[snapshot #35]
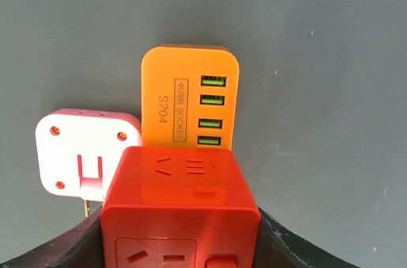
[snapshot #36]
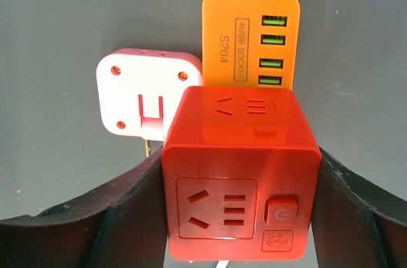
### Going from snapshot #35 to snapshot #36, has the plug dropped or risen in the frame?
risen

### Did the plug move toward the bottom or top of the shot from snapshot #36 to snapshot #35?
bottom

